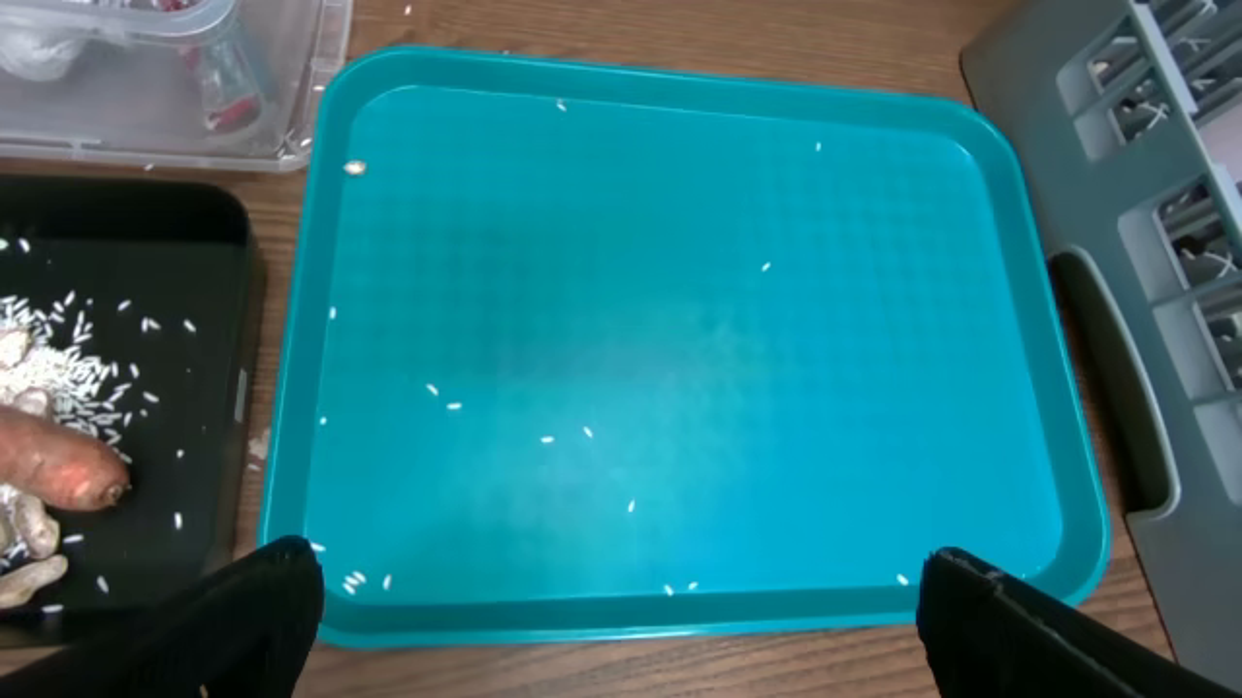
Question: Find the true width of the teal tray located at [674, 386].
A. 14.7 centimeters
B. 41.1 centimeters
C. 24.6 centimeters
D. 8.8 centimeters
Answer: B

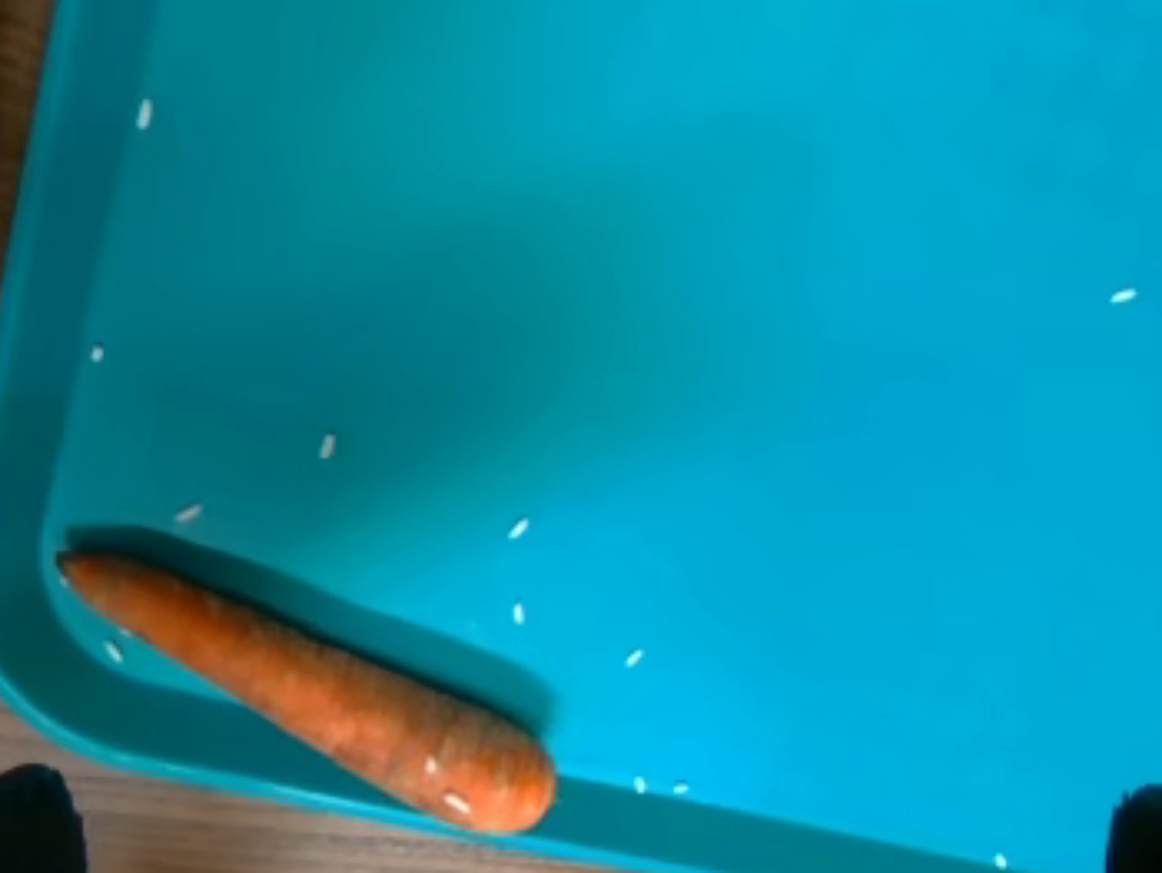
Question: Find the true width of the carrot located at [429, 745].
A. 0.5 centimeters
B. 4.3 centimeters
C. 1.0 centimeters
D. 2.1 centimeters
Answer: D

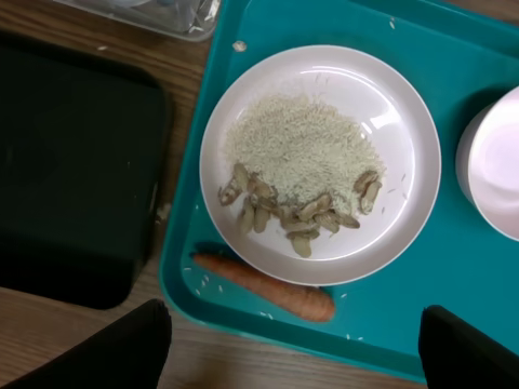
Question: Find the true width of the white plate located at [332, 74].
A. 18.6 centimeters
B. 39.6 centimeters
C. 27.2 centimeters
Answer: A

